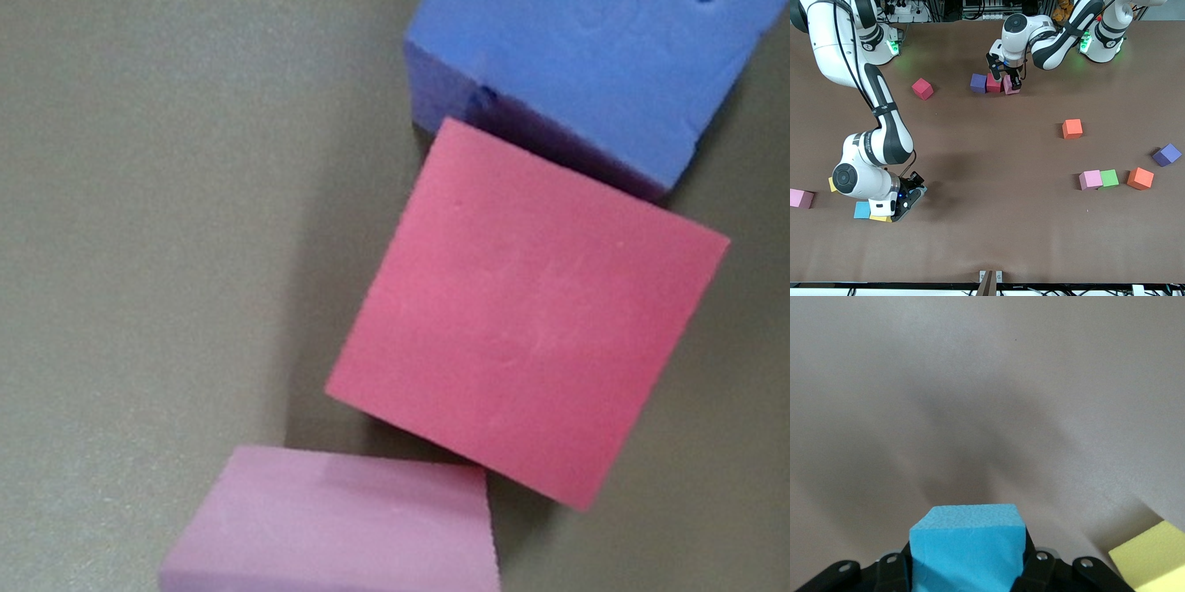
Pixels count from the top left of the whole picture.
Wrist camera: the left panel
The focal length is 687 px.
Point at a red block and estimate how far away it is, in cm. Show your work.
Position in the image: (525, 305)
Edges: (465, 456), (588, 176)
Apparent size = sqrt((588 - 465)^2 + (456 - 176)^2) = 306 px
Physical size: about 5.9 cm
Distance = focal length * physical size / apparent size = 687 * 5.9 / 306 = 13.2 cm
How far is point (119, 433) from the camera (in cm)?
19.6
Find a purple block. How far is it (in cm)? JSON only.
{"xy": [596, 48], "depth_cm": 12.6}
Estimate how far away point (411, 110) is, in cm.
18.3
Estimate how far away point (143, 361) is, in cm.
19.3
